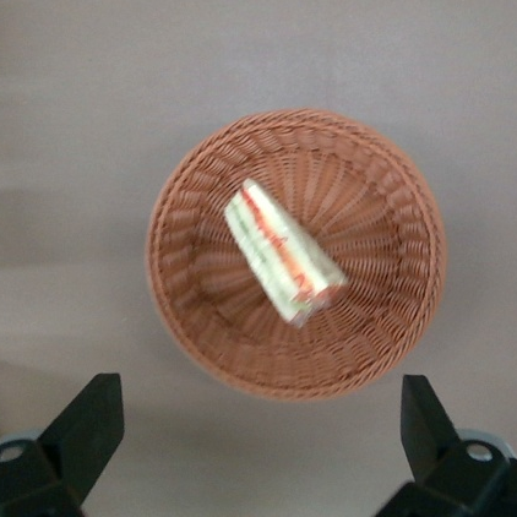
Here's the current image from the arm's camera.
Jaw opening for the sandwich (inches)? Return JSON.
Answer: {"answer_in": 2.3}
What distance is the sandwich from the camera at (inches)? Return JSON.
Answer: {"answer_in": 16.4}
